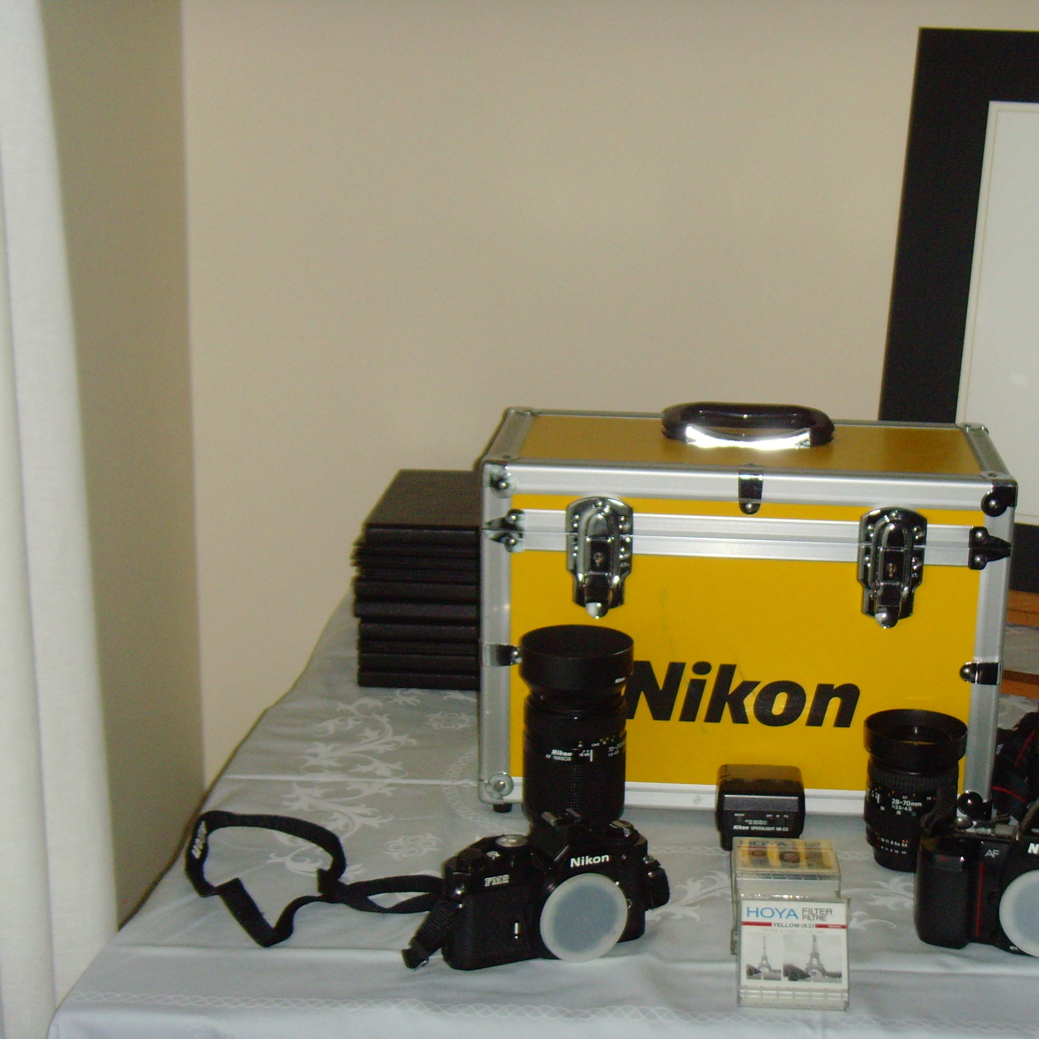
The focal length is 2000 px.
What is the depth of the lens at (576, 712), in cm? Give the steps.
Edge pixels: (591, 625), (591, 822)
Physical span ≈ 14.3 cm
Apparent span = 822 − 625 = 197 px
Distance from the camera = focal length × physical span ÷ apparent span = 2000 × 14.3 ÷ 197 = 145.2 cm
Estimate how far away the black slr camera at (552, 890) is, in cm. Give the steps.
Edge pixels: (425, 918), (669, 900)
Physical span ≈ 16.0 cm
Apparent span = √((669 − 425)² + (918 − 900)²) = 245 px
Distance from the camera = focal length × physical span ÷ apparent span = 2000 × 16.0 ÷ 245 = 130.6 cm
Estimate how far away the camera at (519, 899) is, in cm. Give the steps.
Edge pixels: (425, 918), (669, 899)
Physical span ≈ 15.9 cm
Apparent span = √((669 − 425)² + (918 − 899)²) = 245 px
Distance from the camera = focal length × physical span ÷ apparent span = 2000 × 15.9 ÷ 245 = 129.8 cm
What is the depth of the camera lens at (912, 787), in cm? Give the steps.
Edge pixels: (912, 709), (912, 871)
Physical span ≈ 11.9 cm
Apparent span = 871 − 709 = 162 px
Distance from the camera = focal length × physical span ÷ apparent span = 2000 × 11.9 ÷ 162 = 146.9 cm
